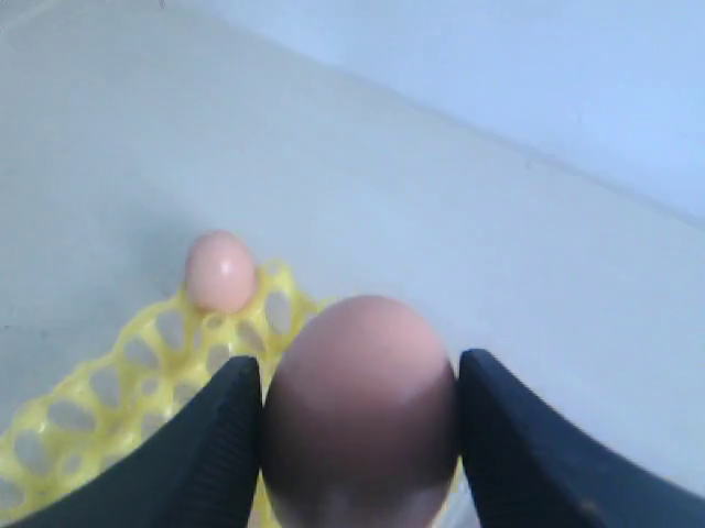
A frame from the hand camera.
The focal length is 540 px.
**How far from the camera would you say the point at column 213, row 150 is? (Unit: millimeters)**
480mm

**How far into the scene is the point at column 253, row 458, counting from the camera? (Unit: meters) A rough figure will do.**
0.11m

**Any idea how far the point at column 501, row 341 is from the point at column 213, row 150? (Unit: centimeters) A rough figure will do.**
29cm

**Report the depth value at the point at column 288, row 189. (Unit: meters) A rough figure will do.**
0.45m

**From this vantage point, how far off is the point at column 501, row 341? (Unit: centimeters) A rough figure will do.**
35cm

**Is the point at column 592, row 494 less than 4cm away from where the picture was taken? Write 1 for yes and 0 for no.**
0

